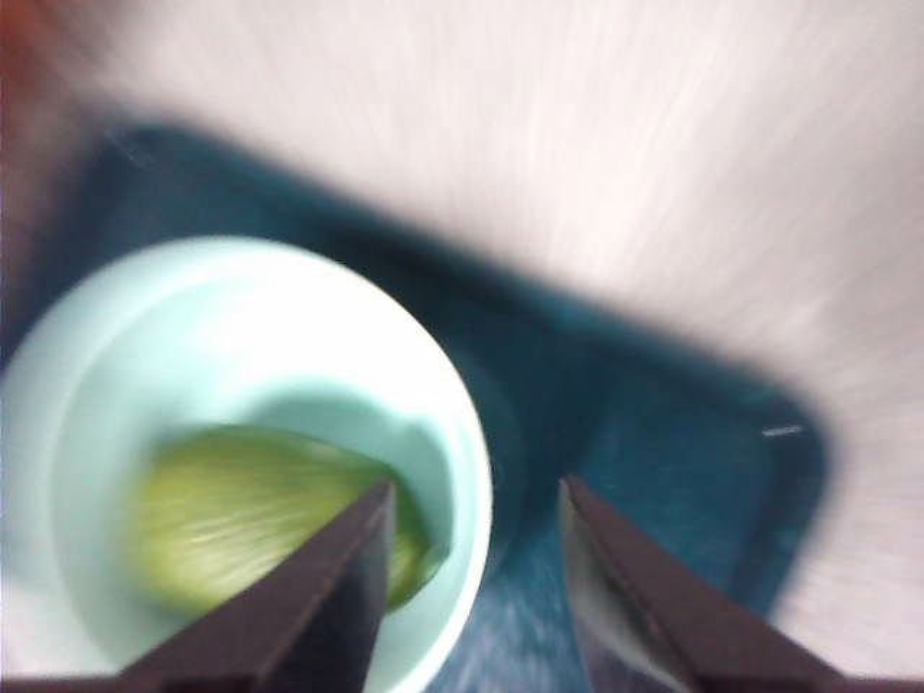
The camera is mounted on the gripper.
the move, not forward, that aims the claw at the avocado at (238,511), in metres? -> 0.056 left and 0.020 down
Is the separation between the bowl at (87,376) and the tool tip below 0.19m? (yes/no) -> yes
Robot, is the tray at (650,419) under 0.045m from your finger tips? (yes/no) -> no
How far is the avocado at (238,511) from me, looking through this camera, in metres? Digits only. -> 0.153
